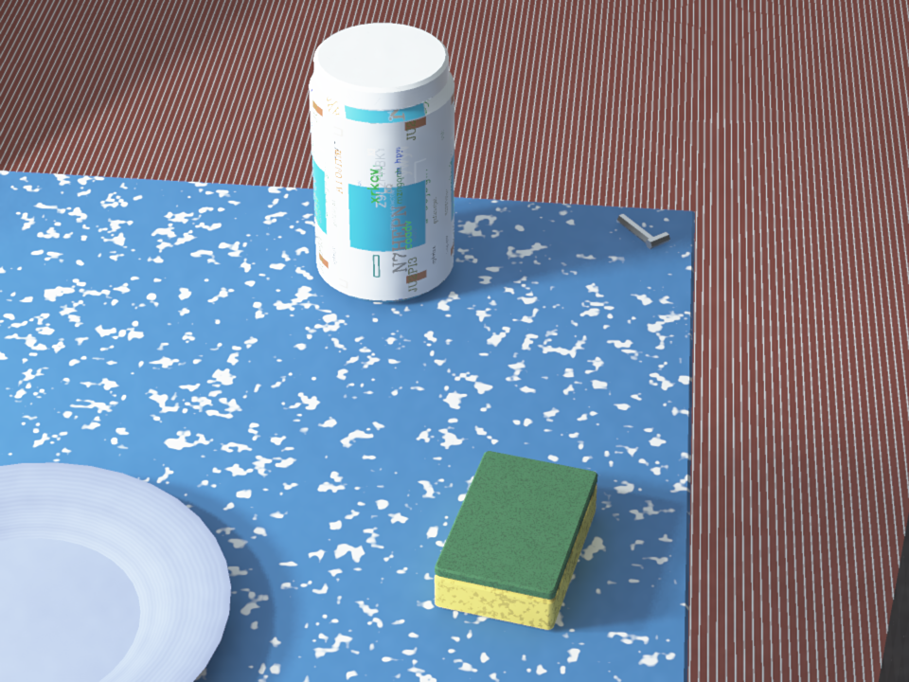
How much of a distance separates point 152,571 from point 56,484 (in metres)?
0.084

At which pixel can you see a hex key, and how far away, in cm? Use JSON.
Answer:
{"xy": [643, 233], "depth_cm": 135.2}

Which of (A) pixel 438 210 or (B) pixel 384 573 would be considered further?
(A) pixel 438 210

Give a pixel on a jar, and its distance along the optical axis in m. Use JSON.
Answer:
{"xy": [383, 161], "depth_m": 1.234}

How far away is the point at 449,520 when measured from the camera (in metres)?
1.149

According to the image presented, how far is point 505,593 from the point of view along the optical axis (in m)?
1.077

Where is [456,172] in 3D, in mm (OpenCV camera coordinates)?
(3, -229, 2935)

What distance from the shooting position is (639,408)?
1.224 meters

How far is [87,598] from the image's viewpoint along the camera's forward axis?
3.596 ft

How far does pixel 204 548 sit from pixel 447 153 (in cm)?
29.1

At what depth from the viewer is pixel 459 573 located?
3.535ft

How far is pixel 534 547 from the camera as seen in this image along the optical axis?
1.092 meters

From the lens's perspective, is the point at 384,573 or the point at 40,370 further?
the point at 40,370

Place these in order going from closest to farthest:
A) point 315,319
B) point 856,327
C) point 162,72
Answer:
point 315,319, point 856,327, point 162,72

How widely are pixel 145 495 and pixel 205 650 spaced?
12.1cm

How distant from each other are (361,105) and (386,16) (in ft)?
6.857

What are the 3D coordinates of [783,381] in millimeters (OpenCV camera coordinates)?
(393, 48, 2579)

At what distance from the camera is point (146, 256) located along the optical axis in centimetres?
134.0

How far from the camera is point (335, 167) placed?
4.092 ft
